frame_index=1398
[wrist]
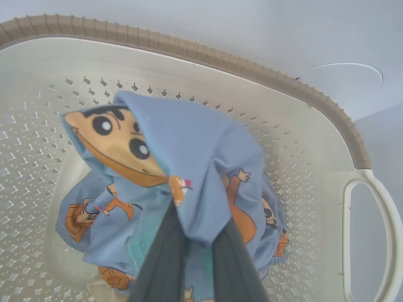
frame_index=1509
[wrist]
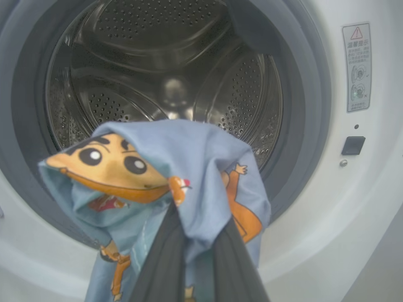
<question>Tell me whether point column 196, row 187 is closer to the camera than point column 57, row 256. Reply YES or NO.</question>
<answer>YES</answer>
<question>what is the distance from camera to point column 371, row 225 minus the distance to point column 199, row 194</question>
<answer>~7.3 inches</answer>
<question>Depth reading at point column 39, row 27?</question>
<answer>~5.8 inches</answer>
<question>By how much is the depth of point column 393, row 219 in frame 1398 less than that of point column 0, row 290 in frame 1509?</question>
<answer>3.8 inches</answer>
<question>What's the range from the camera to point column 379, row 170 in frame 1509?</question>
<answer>~8.9 inches</answer>
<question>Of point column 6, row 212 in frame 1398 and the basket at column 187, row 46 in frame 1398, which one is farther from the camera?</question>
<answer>point column 6, row 212 in frame 1398</answer>
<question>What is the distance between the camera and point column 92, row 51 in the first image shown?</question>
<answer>~5.3 inches</answer>
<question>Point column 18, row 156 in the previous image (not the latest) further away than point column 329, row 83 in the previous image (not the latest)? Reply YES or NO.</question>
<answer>NO</answer>
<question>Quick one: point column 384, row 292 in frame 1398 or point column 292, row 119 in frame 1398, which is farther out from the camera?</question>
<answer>point column 292, row 119 in frame 1398</answer>
